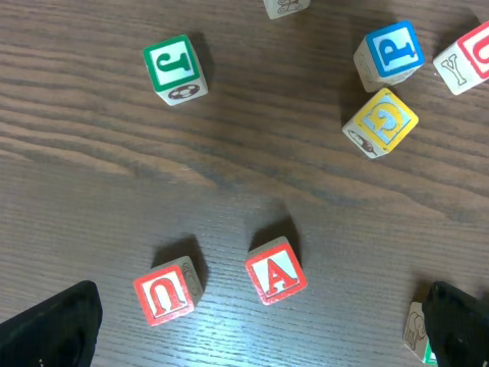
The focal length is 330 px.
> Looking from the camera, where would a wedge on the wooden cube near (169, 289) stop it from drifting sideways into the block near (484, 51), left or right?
right
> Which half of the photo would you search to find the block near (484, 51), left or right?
right
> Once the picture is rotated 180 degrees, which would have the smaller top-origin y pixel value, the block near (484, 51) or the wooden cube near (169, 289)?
the wooden cube
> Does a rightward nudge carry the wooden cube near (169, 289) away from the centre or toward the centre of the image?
toward the centre
